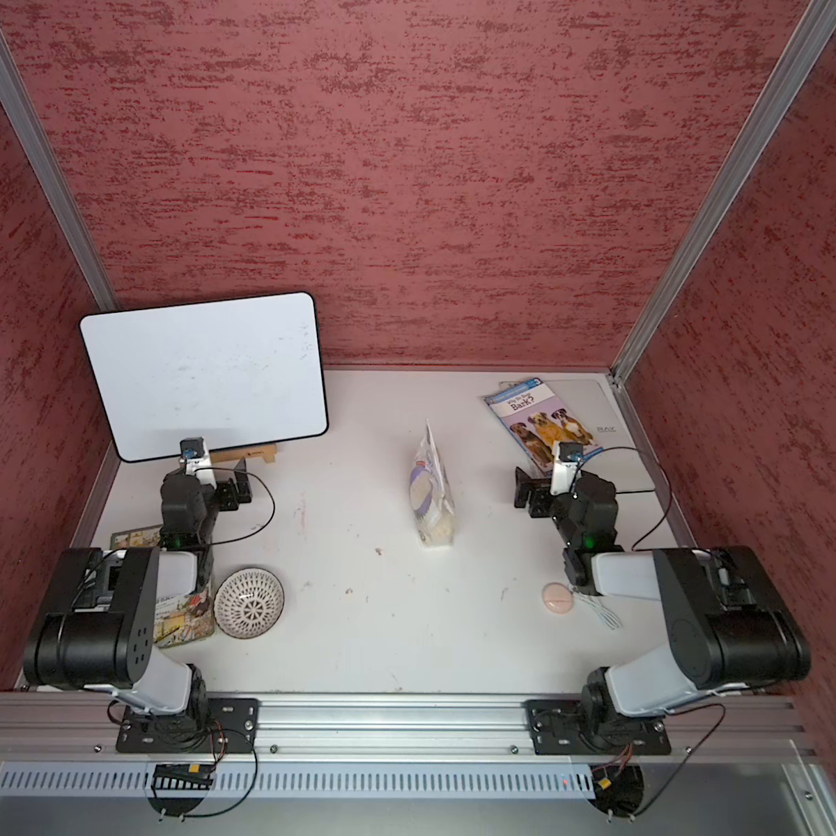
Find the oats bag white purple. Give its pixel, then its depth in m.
(432, 507), 0.868 m
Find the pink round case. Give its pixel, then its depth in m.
(557, 597), 0.872 m
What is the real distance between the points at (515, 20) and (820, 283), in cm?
58.7
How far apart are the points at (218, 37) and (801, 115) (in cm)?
89.4
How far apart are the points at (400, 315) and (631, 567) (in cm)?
71.8
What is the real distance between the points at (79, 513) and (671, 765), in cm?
110.5
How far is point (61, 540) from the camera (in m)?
0.961
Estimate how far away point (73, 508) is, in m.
1.000
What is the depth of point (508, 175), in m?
0.904
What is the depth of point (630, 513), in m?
1.002
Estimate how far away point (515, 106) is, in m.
0.818
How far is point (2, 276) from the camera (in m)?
0.795
